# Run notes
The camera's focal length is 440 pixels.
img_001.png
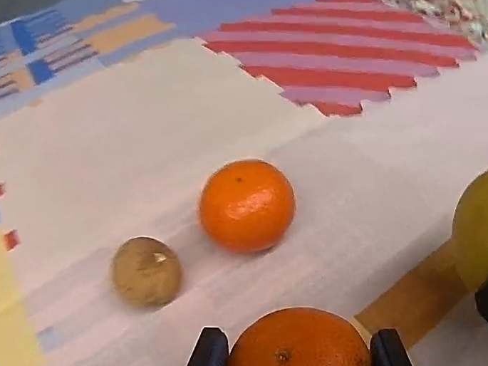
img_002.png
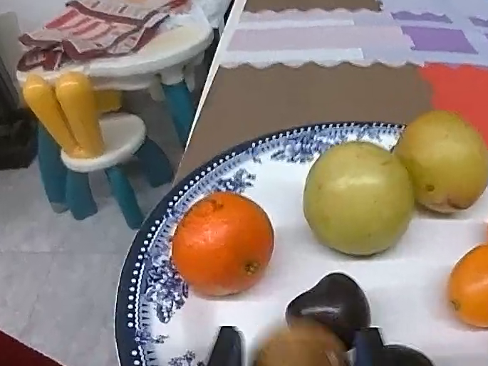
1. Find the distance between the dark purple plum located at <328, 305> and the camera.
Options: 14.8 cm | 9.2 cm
14.8 cm
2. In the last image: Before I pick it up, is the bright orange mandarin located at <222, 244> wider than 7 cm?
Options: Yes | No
No
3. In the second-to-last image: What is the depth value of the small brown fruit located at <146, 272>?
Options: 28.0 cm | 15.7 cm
15.7 cm
